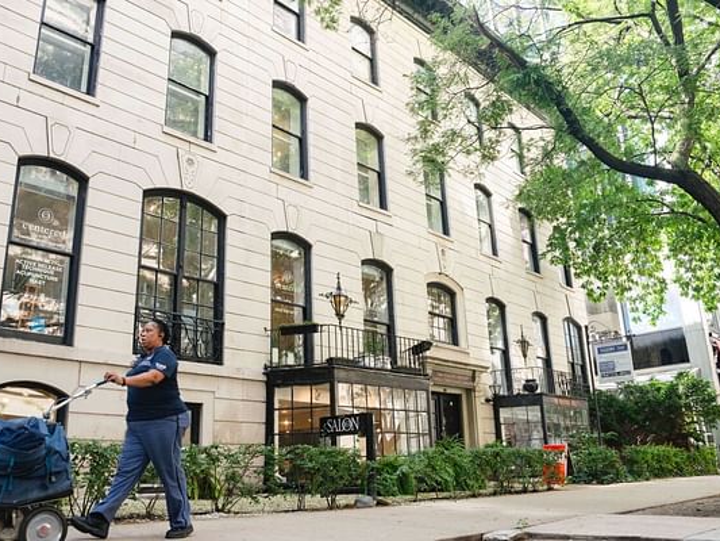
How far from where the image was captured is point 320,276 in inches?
523

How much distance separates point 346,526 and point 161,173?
24.1 ft

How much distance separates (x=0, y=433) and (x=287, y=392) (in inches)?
301

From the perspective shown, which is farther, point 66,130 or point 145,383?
point 66,130

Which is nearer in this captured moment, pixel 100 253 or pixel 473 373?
pixel 100 253

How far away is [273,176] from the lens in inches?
513

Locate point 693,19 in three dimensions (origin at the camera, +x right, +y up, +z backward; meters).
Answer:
(5.58, 4.20, -10.94)

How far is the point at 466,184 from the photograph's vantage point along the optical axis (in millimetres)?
18736

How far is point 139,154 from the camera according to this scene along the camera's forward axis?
35.6ft

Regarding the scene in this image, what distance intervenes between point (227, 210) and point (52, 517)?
8.13m

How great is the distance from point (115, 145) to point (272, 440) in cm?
585

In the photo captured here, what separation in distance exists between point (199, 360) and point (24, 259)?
3.24 meters

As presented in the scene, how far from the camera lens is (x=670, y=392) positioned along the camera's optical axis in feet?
68.3

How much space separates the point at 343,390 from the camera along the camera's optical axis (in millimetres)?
11321

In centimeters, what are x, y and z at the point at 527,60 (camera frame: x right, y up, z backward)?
(266, 335, -1025)

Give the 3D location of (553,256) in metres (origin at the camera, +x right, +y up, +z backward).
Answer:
(5.90, 0.44, -19.74)

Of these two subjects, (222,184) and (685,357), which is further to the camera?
(685,357)

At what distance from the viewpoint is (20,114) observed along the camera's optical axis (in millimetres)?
9390

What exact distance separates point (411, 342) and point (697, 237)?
6886 millimetres

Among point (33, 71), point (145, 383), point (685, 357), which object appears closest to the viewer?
point (145, 383)

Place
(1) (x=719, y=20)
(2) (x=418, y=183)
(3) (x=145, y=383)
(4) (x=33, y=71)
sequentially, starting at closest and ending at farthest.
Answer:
(3) (x=145, y=383) < (4) (x=33, y=71) < (1) (x=719, y=20) < (2) (x=418, y=183)

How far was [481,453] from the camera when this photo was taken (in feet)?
37.5

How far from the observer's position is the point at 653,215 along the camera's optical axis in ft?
47.5
